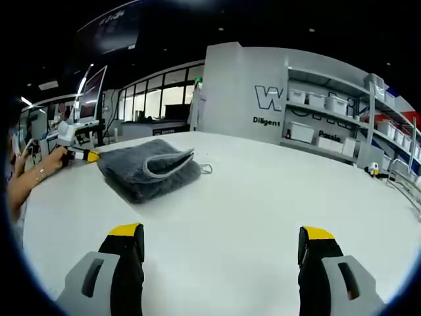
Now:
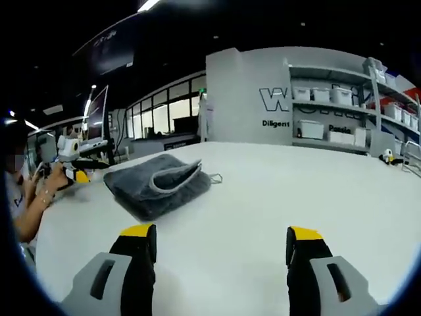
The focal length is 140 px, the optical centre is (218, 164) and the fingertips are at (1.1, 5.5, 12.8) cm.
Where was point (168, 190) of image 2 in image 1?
[160, 175]
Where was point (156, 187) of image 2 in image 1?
[149, 172]
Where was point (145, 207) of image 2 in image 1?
[136, 190]
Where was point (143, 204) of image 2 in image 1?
[134, 187]
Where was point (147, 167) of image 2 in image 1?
[141, 151]
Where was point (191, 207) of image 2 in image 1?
[181, 194]
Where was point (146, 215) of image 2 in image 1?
[136, 198]
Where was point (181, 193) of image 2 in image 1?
[172, 180]
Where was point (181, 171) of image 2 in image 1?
[174, 158]
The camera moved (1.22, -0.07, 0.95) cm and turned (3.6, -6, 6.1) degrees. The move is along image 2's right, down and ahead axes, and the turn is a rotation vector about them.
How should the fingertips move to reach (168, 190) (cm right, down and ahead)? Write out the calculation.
Match in image 1: (160, 175)
Lens distortion: small
Corrected for the turn = (160, 175) rotated by (-3.6, 6, -6.1) degrees = (178, 189)
Parallax in x = 178 - 168 = 10 px
Pixels from centre = 178 - 218 = -40 px
Depth = (focal length * move right - pixels from centre * move ahead) / parallax = (140 * 1.22 - (-40) * 0.95) / 10 = (170.8 - (-38)) / 10 = 208.8 / 10 = 20.9 cm
Right of the camera ≈ -7.8 cm
Down from the camera ≈ 4.2 cm
From the fingertips = (right, down, depth) - fingertips = (-7.8, 4.2, 20.9) - (1.1, 5.5, 12.8) = (-8.9, -1.3, 8.1) cm
If I closed now, would that point be between the fingertips? no
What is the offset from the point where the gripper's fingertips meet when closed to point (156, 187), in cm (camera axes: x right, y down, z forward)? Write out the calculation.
Match in image 1: (149, 172)
Lens distortion: small
Corrected for the turn = (149, 172) rotated by (-3.6, 6, -6.1) degrees = (168, 187)
Parallax in x = 168 - 156 = 12 px
Pixels from centre = 168 - 218 = -50 px
Depth = (focal length * move right - pixels from centre * move ahead) / parallax = (140 * 1.22 - (-50) * 0.95) / 12 = (170.8 - (-47.5)) / 12 = 218.3 / 12 = 18.2 cm
Right of the camera ≈ -8.8 cm
Down from the camera ≈ 3.3 cm
From the fingertips = (right, down, depth) - fingertips = (-8.8, 3.3, 18.2) - (1.1, 5.5, 12.8) = (-9.9, -2.2, 5.4) cm
If I closed now, would that point be between the fingertips? no
